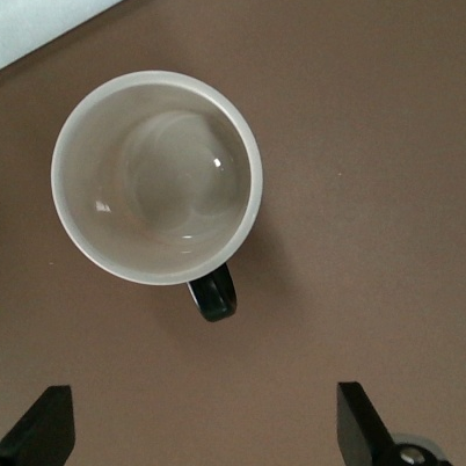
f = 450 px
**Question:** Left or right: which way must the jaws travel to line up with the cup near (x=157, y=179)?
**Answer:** left

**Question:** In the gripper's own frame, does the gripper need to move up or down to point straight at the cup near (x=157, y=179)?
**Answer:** up

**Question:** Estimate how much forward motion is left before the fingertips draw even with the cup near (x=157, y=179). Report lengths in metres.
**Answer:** 0.134

